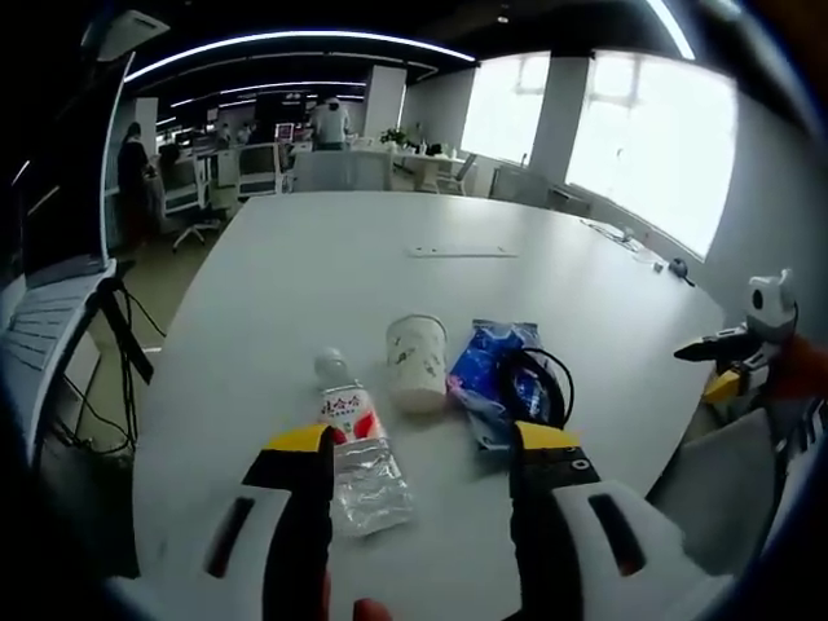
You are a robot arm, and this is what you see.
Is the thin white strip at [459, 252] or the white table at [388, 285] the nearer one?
the white table
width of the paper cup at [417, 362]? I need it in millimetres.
about 56 mm
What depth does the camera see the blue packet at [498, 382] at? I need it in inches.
about 9.9 in
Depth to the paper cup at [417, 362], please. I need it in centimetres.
about 24.2 cm
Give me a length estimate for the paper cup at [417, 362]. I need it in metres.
about 0.099 m
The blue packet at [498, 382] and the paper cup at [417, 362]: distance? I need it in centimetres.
about 8.3 cm
